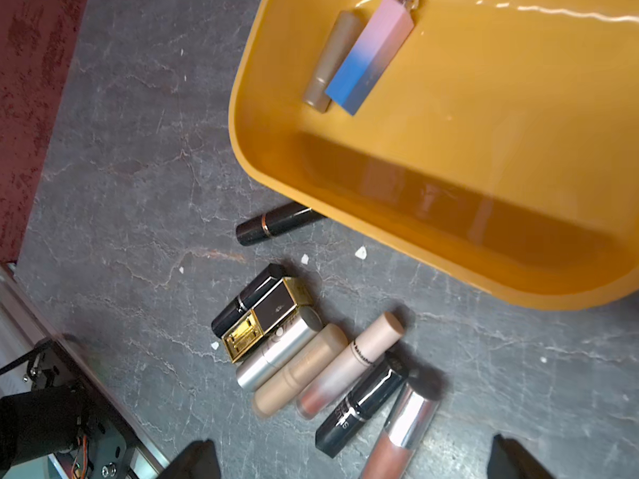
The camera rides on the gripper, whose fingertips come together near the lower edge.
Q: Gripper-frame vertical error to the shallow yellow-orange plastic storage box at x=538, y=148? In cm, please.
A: 4.8 cm up.
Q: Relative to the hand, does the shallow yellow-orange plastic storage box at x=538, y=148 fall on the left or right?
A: Right.
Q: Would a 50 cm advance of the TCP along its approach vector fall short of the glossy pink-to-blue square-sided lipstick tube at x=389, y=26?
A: No.
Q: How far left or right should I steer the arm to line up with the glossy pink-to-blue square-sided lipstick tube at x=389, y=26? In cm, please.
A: 2.4 cm right.
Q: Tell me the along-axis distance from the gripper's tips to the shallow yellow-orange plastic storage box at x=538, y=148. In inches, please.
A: Approx. 5.8 in.
